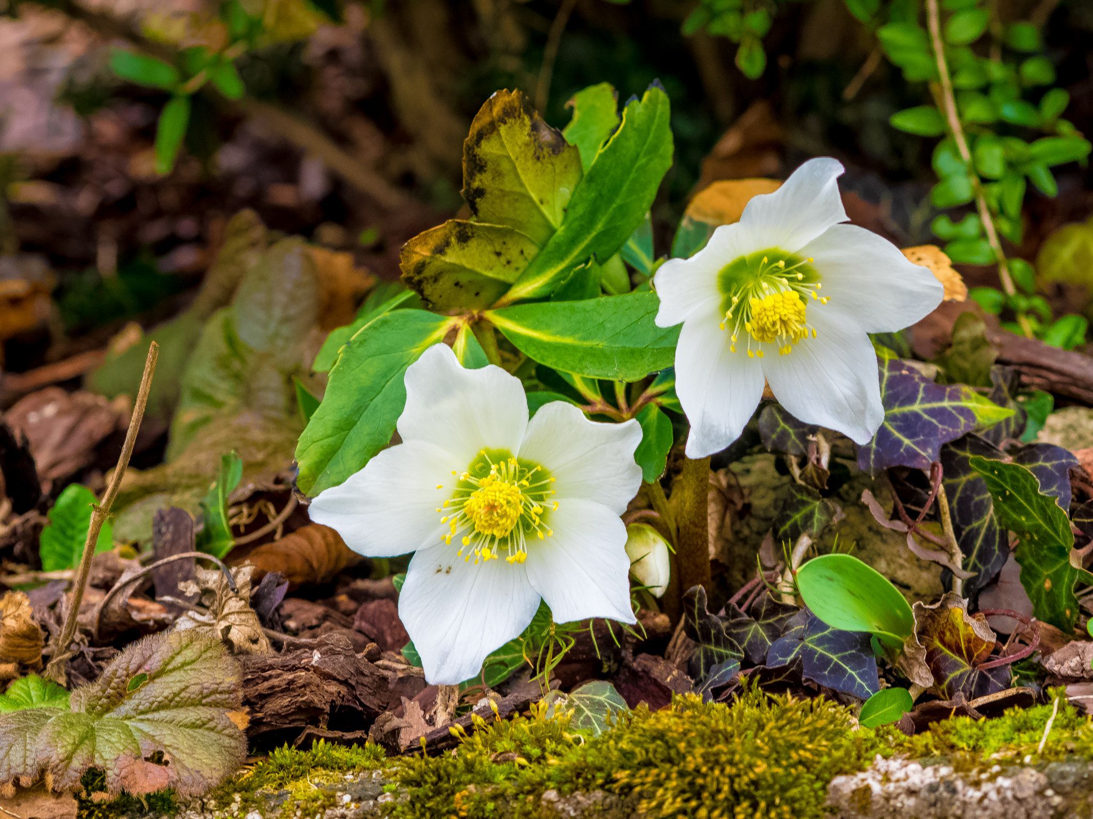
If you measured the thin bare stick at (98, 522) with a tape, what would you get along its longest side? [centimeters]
8.8
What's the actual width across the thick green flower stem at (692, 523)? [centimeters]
0.9
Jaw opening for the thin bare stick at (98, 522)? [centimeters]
0.3
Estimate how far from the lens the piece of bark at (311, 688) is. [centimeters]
27.4
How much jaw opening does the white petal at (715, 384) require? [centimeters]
2.1
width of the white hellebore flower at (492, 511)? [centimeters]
7.6
